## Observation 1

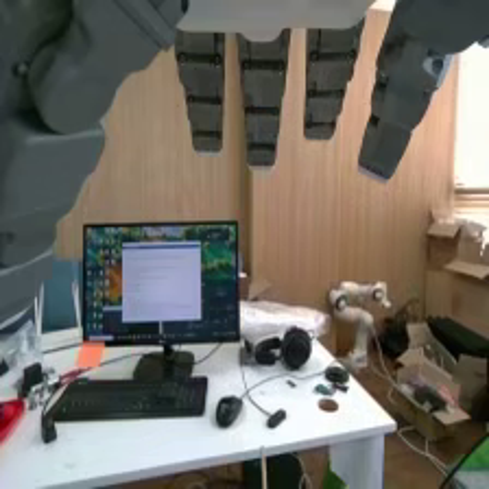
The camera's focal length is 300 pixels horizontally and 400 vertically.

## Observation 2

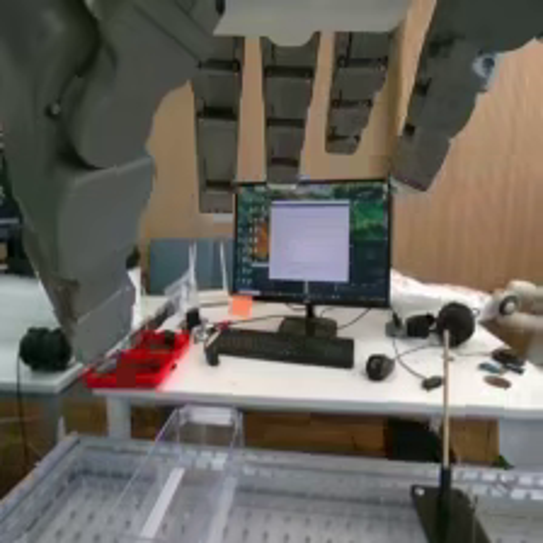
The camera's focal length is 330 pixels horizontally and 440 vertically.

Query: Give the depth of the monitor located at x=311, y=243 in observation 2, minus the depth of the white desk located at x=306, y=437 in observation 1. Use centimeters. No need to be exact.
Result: 37 centimeters
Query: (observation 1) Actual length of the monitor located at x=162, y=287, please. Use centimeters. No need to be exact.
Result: 53 centimeters
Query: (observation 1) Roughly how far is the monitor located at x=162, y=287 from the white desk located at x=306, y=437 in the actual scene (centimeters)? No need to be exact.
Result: 58 centimeters
